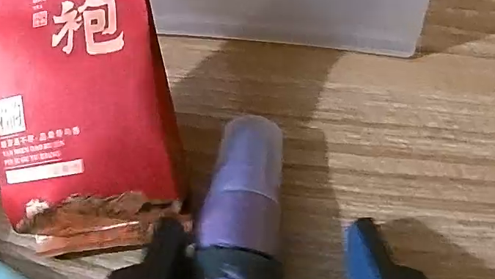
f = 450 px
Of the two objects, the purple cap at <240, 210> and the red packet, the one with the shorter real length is the purple cap.
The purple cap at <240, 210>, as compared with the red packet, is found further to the right in the image.
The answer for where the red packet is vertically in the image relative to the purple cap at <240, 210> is up.
